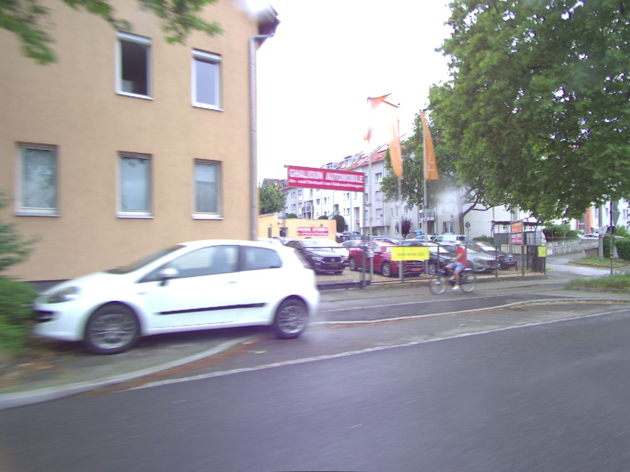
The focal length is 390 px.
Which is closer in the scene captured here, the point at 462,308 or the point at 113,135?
the point at 462,308

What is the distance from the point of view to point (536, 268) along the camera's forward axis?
2127 centimetres

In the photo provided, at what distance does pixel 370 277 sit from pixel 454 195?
28.0 meters

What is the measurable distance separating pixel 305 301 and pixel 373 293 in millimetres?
6441

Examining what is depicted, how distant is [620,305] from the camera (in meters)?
9.12

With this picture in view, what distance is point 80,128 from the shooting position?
952 centimetres

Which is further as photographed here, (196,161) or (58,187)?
(196,161)

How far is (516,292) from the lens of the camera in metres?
11.8

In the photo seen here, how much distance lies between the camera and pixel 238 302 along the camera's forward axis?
5666 mm

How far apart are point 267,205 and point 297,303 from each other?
180 ft

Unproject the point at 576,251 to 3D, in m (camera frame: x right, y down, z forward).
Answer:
(24.22, 1.40, 35.55)

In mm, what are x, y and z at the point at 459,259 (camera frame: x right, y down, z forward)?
(4922, 769, 13135)

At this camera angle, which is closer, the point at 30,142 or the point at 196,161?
the point at 30,142

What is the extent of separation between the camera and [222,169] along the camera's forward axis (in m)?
11.2

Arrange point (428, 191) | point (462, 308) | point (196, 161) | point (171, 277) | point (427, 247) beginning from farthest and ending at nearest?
point (428, 191) > point (427, 247) > point (196, 161) > point (462, 308) > point (171, 277)

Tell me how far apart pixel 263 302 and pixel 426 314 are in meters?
4.15

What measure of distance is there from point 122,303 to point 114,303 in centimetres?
18

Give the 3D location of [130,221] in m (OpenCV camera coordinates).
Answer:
(-4.75, -0.36, 10.07)

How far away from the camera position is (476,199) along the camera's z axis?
3947 cm

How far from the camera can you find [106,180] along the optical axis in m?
9.77

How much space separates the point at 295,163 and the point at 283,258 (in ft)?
22.0

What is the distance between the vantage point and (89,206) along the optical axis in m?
9.60

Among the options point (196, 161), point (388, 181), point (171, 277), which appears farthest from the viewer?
point (388, 181)
